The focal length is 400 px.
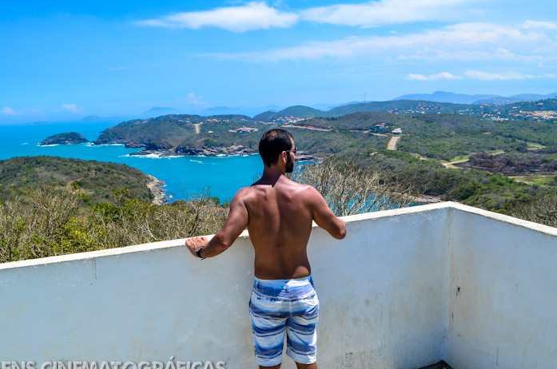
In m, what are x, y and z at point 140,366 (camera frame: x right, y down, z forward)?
(-0.66, 0.86, 1.89)

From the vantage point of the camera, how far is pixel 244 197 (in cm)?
174

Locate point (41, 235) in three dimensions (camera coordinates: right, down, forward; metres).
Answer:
(-3.92, 0.84, 6.52)

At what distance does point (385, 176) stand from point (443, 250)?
12794 mm

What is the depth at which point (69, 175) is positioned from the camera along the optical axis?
30625 mm

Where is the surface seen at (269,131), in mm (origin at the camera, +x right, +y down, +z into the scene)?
(-38, -227, 1720)

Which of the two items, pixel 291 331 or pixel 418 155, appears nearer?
pixel 291 331

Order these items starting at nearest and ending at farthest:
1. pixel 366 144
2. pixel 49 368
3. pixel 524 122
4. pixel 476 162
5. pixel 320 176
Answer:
pixel 49 368 < pixel 320 176 < pixel 476 162 < pixel 366 144 < pixel 524 122

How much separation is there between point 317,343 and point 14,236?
17.7ft

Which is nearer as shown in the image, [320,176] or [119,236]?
[119,236]

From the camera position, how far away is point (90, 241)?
5591mm

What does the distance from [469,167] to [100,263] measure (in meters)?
40.7

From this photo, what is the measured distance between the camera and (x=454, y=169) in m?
33.9

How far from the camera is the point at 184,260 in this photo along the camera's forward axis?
1876 millimetres

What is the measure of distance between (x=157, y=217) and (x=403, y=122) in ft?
214

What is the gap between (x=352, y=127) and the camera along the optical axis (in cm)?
6775

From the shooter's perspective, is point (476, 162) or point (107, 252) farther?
point (476, 162)

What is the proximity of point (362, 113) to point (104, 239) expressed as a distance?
7501 cm

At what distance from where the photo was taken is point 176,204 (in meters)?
10.4

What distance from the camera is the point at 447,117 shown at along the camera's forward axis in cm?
7527

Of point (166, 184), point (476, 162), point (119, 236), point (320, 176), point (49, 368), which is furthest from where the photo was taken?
point (166, 184)

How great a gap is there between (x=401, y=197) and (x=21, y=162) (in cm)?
3463

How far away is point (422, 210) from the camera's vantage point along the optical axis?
94.9 inches
